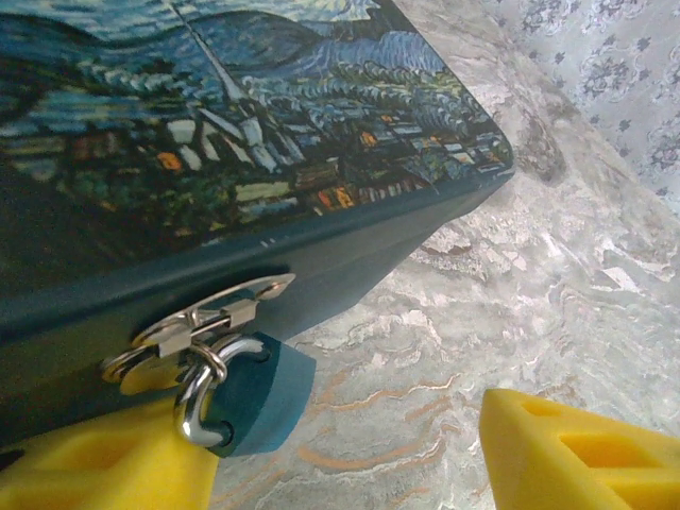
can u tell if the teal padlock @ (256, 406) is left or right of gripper left
